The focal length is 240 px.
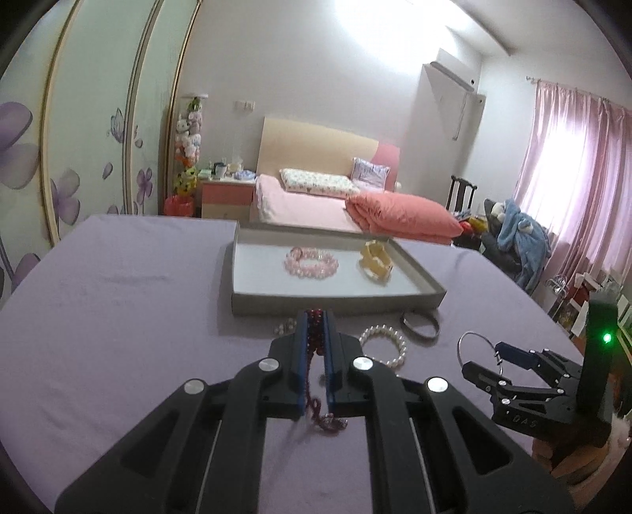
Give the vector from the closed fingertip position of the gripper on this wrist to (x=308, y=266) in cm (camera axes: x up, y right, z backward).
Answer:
(2.1, -1.0, -26.1)

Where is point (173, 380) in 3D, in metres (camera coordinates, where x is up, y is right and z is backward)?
(-0.114, -0.132, -0.177)

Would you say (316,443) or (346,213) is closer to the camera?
(316,443)

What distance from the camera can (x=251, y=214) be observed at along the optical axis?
1.91m

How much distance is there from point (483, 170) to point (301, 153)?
2.31 metres

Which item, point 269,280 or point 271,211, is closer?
point 269,280

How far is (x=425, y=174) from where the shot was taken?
2.69m

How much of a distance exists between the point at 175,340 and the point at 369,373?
22.6 centimetres

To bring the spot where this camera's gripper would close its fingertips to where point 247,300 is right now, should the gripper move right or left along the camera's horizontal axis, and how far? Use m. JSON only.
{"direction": "left", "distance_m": 0.076}

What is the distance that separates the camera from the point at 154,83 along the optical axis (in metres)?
1.08

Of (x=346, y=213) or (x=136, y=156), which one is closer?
(x=136, y=156)

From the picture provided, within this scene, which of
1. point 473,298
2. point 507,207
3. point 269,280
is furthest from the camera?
point 507,207

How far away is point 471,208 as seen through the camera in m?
2.64

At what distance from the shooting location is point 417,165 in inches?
102.07

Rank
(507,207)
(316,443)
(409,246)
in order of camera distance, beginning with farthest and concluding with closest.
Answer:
(507,207) > (409,246) > (316,443)

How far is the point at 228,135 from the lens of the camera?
1914mm

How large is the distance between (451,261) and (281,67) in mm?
2202

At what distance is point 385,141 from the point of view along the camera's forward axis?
7.695 ft

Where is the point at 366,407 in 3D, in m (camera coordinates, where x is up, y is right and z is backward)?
(-0.047, 0.016, -0.064)

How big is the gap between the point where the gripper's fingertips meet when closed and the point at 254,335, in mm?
150

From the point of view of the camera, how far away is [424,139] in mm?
2449

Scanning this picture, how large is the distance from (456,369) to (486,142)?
332.9cm

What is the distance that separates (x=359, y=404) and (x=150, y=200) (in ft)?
6.91

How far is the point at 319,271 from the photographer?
1.286 feet

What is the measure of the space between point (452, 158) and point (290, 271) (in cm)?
325.2

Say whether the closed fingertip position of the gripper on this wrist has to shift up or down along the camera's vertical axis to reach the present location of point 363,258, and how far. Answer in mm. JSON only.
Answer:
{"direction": "up", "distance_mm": 34}

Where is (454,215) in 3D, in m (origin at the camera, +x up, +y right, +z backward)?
(0.469, 1.540, -2.333)
